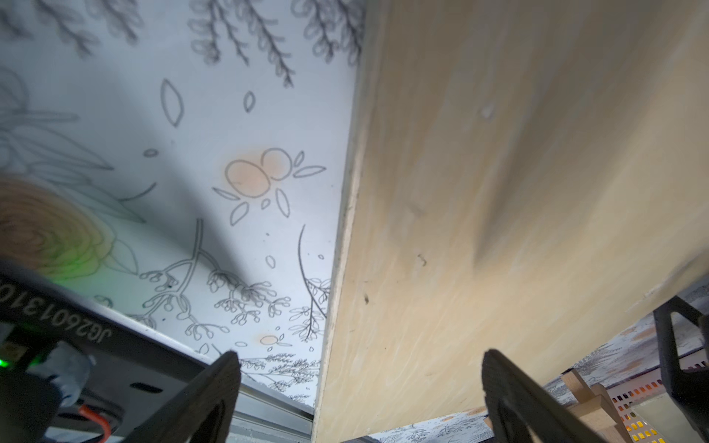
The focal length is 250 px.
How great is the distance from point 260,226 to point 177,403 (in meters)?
0.052

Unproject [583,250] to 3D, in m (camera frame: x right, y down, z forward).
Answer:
(0.123, 0.015, 0.136)

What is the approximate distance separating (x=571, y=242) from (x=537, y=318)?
0.081 metres

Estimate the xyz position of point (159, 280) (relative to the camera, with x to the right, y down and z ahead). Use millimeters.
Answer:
(-73, 21, 91)

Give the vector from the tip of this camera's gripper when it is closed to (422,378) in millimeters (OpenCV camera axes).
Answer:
(54, 74, 112)

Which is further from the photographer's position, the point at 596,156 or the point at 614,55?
the point at 596,156

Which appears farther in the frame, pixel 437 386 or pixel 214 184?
pixel 437 386

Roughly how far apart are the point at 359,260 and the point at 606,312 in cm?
23.9

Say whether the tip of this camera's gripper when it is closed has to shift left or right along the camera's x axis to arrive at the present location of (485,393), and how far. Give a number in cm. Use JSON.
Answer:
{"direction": "right", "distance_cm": 4.6}

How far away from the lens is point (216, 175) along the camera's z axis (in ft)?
0.236

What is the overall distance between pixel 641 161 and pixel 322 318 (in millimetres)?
156

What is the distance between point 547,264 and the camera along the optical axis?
0.136m

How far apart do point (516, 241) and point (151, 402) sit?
198 millimetres

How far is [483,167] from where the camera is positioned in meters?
0.086

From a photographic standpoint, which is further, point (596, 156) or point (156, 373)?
point (156, 373)

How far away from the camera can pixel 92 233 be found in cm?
7.5

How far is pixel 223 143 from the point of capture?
6.7 centimetres

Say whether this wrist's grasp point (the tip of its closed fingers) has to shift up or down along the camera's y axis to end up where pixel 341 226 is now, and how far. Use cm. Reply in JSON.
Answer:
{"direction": "up", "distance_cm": 4.8}

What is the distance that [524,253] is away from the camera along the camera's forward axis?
0.408 ft

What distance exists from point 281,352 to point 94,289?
0.088 metres

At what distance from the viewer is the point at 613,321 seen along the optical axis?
22.7 centimetres

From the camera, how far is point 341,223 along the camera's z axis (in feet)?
0.301

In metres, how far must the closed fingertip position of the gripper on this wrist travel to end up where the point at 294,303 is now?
0.040

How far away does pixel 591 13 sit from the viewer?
2.52 inches

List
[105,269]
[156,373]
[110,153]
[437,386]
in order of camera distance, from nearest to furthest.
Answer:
[110,153] < [105,269] < [156,373] < [437,386]

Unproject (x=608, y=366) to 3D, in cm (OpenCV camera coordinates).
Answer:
(39.6, 21.7, 39.4)

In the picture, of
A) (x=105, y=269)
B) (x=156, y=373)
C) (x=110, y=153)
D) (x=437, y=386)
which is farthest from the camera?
(x=437, y=386)
